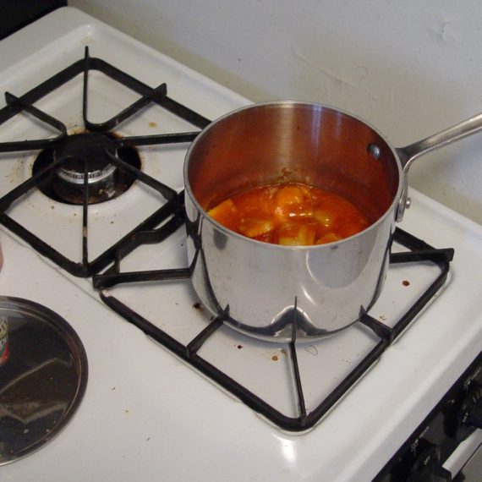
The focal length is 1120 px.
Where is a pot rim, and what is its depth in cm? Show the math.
Pixel: (282, 247)
Opposite edges: (184, 167), (402, 184)
Size in the image = sqrt((402 - 184)^2 + (184 - 167)^2) = 219 px
True size ≈ 17.2 cm
Depth = focal length * true size / size in the image = 1120 * 17.2 / 219 = 88.0 cm
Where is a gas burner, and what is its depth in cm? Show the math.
Pixel: (86, 169)
Opposite edges: (34, 174), (139, 162)
Size in the image = sqrt((139 - 34)^2 + (174 - 162)^2) = 106 px
True size ≈ 10.0 cm
Depth = focal length * true size / size in the image = 1120 * 10.0 / 106 = 105.7 cm
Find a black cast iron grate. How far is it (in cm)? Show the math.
Pixel: (210, 331)
Opposite edges: (111, 308), (420, 310)
Size in the image = sqrt((420 - 111)^2 + (310 - 308)^2) = 309 px
True size ≈ 25.9 cm
Depth = focal length * true size / size in the image = 1120 * 25.9 / 309 = 93.9 cm
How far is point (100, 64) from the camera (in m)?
1.165
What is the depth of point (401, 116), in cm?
106.9
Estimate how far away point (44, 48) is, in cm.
118.1
